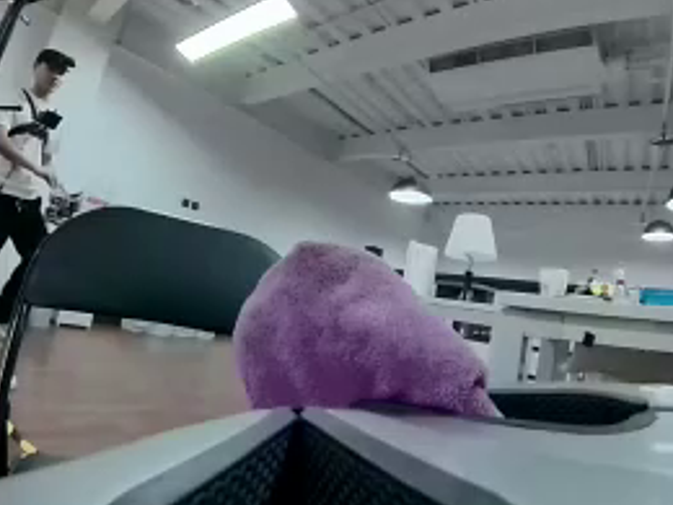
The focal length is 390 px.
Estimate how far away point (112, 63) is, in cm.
323.6
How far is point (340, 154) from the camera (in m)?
5.14
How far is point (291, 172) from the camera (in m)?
4.74
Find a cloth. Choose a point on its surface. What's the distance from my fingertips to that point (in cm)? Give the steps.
Where the fingertips would meet: pixel (314, 403), depth ≈ 11.0 cm
Cloth: pixel (353, 343), depth ≈ 12.4 cm
Forward = object depth − fingertip depth = 12.4 − 11.0 = 1.4 cm
Right of the fingertips ≈ 1.3 cm
Down from the fingertips ≈ -1.4 cm
Straight-line distance = √(forward² + right² + down²) = √(1.4² + 1.3² + (-1.4)²) = 2.4 cm
